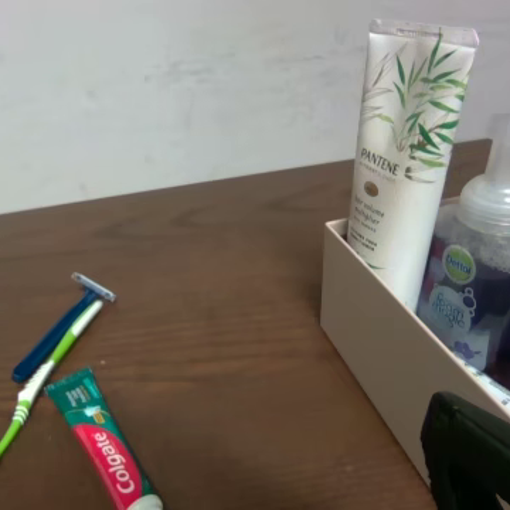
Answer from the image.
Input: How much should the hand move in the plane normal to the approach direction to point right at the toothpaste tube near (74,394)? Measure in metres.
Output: 0.081 m to the left / 0.150 m down
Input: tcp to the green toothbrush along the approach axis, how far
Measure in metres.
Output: around 0.176 m
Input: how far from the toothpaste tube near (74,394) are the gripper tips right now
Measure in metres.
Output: around 0.239 m
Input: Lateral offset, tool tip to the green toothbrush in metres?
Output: 0.114 m to the left
